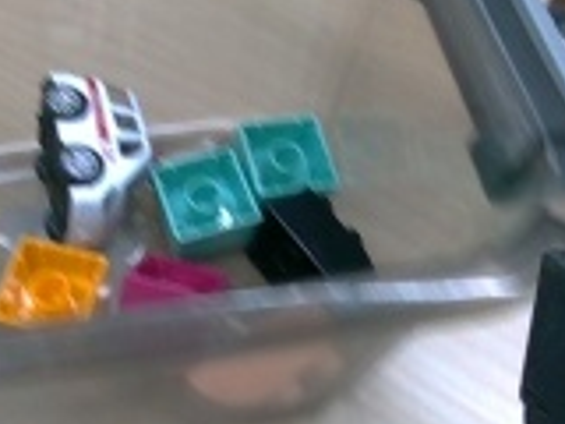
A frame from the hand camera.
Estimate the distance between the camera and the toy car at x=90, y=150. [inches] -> 10.2
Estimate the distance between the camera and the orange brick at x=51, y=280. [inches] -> 10.1
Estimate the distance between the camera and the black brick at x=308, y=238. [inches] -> 10.4
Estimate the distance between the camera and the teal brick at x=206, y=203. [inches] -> 11.2
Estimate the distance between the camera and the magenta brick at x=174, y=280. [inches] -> 10.2
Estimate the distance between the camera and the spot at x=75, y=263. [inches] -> 10.3
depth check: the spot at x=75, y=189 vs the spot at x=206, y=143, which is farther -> spot at x=206, y=143
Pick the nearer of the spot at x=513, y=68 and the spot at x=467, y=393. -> spot at x=513, y=68
